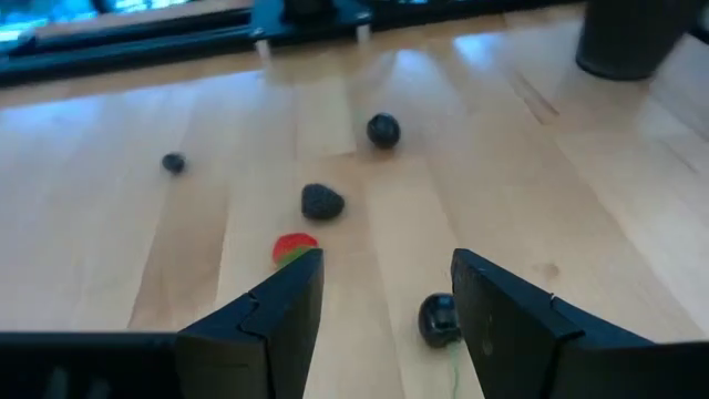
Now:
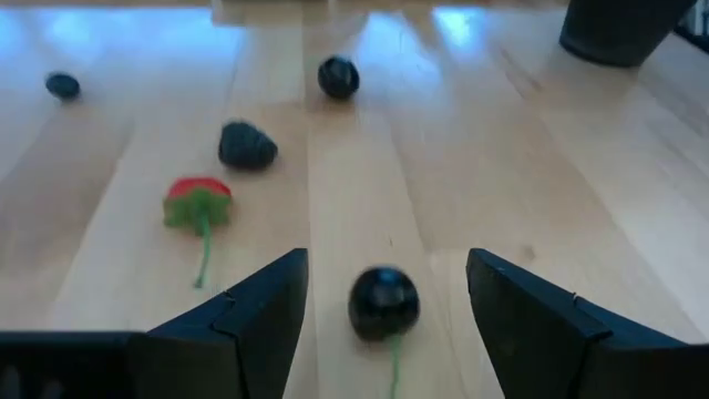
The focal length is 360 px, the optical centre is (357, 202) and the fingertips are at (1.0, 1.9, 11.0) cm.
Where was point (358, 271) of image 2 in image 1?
[423, 298]
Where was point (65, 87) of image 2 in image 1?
[175, 163]
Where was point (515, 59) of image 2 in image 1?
[533, 84]
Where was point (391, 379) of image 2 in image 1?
[453, 381]
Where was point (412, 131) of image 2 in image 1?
[449, 170]
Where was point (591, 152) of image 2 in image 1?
[604, 171]
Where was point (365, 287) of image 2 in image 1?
[428, 309]
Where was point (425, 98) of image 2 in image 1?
[457, 136]
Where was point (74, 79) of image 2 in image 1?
[182, 156]
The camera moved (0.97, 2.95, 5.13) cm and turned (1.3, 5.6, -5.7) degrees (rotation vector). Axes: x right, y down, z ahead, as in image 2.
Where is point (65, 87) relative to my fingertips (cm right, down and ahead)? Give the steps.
Same point in image 1: (175, 163)
Lens distortion: small
Corrected for the turn = (175, 163) rotated by (-1.3, -5.6, 5.7) degrees = (134, 149)
Disparity in x = 134 - 65 = 69 px
Pixels from centre = 134 - 357 = -223 px
Depth = (focal length * move right - pixels from centre * move ahead) / disparity = (360 * 0.97 - (-223) * 5.13) / 69 = (349.2 - (-1143.99)) / 69 = 1493.19 / 69 = 21.6 cm
Right of the camera ~ -17.8 cm
Down from the camera ~ -7.1 cm
Offset = (right, down, depth) - fingertips = (-17.8, -7.1, 21.6) - (1.0, 1.9, 11.0) = (-18.8, -9.0, 10.6) cm
Between the fingers? no
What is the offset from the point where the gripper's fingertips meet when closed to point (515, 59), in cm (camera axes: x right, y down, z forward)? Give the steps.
Same point in image 1: (533, 84)
Lens distortion: small
Corrected for the turn = (533, 84) rotated by (-1.3, -5.6, 5.7) degrees = (500, 113)
Disparity in y = 113 - 59 = 54 px
Pixels from centre = 113 - 202 = -89 px
Depth = (focal length * move down - pixels from centre * move ahead) / disparity = (360 * 2.95 - (-89) * 5.13) / 54 = (1062 - (-456.57)) / 54 = 1518.57 / 54 = 28.1 cm
Right of the camera ~ 12.5 cm
Down from the camera ~ -11.3 cm
Offset = (right, down, depth) - fingertips = (12.5, -11.3, 28.1) - (1.0, 1.9, 11.0) = (11.5, -13.2, 17.1) cm
Between the fingers? no
